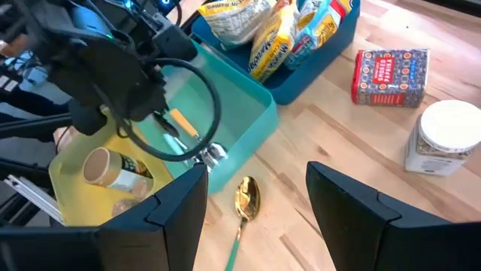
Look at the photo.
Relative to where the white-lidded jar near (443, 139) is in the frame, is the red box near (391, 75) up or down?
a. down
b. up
b
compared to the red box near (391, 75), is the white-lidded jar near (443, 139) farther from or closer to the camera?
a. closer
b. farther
a
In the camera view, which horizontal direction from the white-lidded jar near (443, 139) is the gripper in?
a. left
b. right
a
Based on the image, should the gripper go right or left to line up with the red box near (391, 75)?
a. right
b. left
a
